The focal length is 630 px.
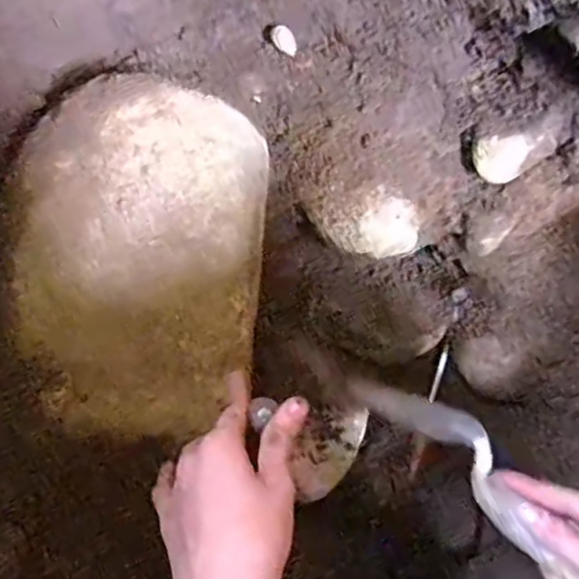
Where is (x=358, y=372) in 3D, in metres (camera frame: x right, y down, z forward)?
(0.073, 0.088, 0.665)

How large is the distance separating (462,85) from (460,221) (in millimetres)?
132

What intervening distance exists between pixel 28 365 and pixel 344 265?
346 millimetres

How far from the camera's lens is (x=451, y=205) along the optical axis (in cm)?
62.8

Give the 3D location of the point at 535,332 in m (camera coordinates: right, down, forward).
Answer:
(0.257, 0.045, 0.659)

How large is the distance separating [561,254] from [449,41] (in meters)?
0.251

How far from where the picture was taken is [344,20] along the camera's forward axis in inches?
24.07

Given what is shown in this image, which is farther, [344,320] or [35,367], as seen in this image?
[344,320]

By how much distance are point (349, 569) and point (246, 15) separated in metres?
0.562

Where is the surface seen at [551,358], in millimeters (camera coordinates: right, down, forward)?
(273, 72, 659)

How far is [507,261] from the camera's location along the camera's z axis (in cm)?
66.3

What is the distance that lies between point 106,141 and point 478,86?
357mm

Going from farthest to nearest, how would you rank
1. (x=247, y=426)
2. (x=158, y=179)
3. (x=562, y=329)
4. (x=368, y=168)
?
(x=562, y=329)
(x=368, y=168)
(x=158, y=179)
(x=247, y=426)

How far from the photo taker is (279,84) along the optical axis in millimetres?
616

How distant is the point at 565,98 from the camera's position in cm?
58.0

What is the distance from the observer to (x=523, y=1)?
1.669 feet

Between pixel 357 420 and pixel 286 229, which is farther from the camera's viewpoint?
pixel 286 229

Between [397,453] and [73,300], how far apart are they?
37.9 centimetres

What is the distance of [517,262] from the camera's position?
0.664 metres

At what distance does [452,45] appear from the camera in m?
0.588

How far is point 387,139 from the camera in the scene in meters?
0.593

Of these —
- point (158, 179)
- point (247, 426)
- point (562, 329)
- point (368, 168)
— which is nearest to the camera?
point (247, 426)
